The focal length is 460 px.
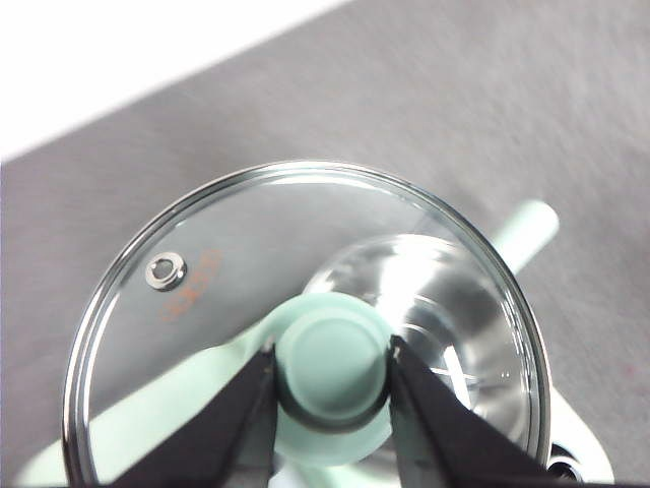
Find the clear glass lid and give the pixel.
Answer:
(255,264)

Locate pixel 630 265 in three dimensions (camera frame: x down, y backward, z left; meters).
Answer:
(0.021, -0.465, -0.298)

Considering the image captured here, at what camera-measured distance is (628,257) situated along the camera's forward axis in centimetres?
46.8

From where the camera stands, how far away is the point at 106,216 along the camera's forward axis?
1.514ft

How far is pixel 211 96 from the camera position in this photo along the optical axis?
0.529 metres

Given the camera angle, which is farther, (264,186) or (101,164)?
(101,164)

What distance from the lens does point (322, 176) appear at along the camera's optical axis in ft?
0.581

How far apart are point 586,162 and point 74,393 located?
536 mm

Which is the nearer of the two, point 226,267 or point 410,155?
point 226,267

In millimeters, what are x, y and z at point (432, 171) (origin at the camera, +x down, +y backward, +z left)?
(-80, -502, -108)

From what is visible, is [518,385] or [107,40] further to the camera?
[107,40]

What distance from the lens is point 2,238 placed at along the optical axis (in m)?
0.450

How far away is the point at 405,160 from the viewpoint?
0.506 meters

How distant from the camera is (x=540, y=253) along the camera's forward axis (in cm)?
46.7

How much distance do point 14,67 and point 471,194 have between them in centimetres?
45.7

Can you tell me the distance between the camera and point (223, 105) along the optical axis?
52.4 centimetres

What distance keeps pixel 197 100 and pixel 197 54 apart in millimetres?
59

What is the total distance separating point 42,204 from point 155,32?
212 mm
